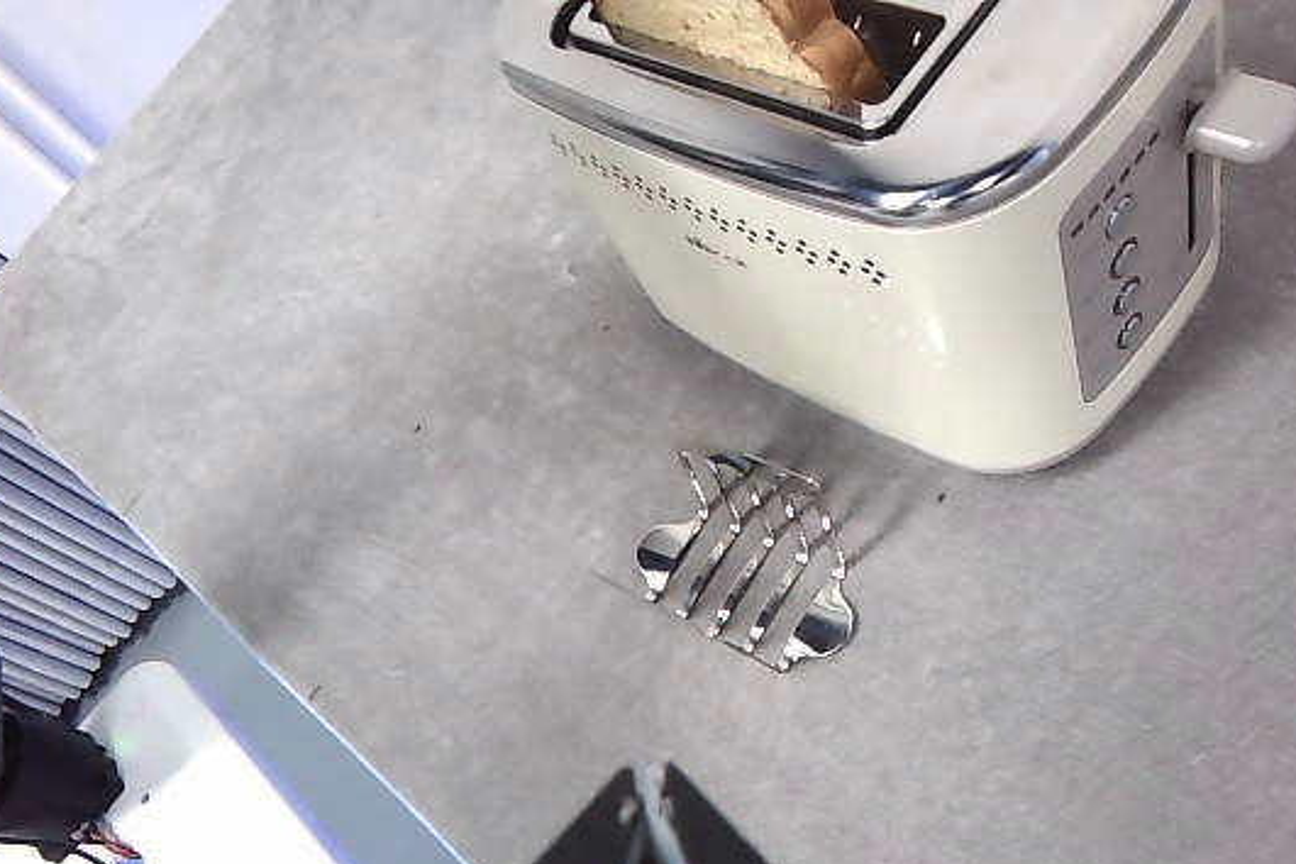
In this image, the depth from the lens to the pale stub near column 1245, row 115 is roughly 33.0 cm.
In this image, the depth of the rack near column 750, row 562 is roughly 48.7 cm.
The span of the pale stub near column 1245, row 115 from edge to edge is 2.8 cm.
